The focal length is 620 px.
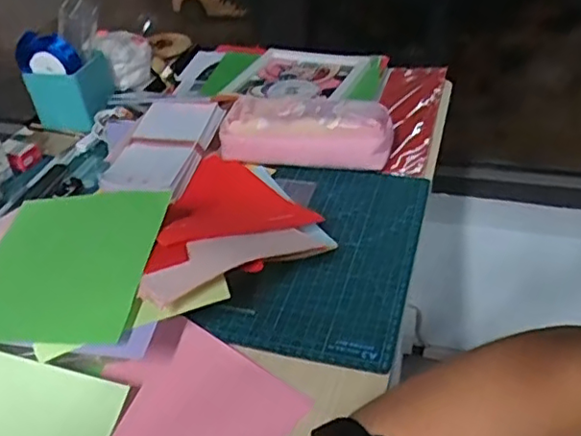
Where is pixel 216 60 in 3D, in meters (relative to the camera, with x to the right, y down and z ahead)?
(-0.117, -0.249, 0.979)

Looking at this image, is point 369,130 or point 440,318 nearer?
point 369,130

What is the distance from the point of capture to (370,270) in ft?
2.023

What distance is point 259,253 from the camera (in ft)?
1.876

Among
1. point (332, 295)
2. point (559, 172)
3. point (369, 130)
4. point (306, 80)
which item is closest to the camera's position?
point (332, 295)

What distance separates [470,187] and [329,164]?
0.633 m

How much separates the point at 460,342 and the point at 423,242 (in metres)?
0.263

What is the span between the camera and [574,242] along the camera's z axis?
1.193 m

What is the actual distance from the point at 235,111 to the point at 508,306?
2.748 feet

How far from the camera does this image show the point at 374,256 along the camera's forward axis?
632mm

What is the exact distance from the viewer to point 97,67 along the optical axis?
87.3 cm

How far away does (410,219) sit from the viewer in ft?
2.207

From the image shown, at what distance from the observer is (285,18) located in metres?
1.311

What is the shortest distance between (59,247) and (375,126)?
1.202 feet

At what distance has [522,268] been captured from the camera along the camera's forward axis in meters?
1.260

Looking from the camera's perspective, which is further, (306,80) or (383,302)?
(306,80)

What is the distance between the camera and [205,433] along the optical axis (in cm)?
48.1

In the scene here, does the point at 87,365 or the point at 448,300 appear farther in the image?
the point at 448,300

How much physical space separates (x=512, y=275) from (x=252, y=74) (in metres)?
0.701

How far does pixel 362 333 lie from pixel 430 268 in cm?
81.1

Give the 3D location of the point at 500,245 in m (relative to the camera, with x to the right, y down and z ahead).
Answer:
(0.425, 0.055, 1.247)

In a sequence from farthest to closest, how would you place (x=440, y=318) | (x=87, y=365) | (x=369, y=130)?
1. (x=440, y=318)
2. (x=369, y=130)
3. (x=87, y=365)

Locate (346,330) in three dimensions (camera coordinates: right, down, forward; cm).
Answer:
(5.0, 10.1, 55.5)
